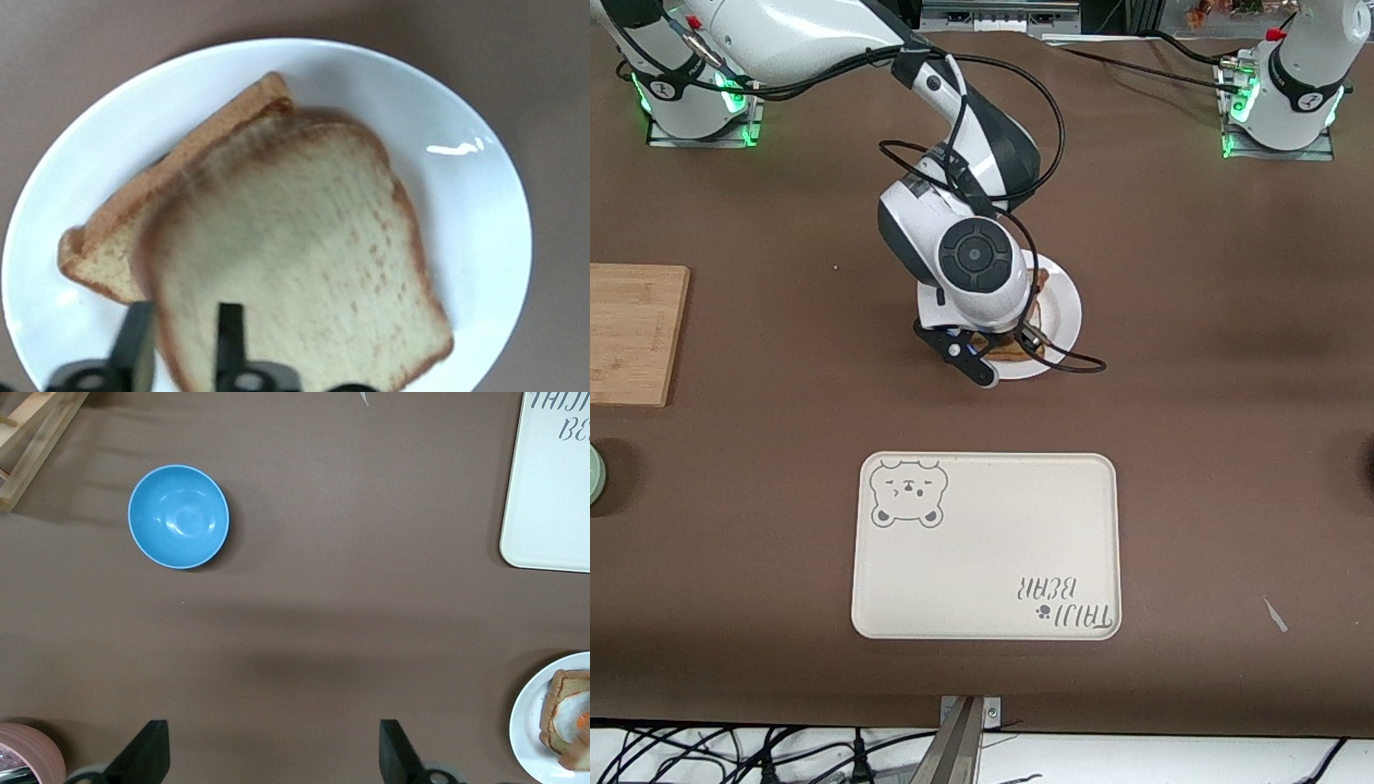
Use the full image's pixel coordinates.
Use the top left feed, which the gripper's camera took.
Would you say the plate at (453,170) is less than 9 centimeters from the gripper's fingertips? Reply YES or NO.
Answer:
NO
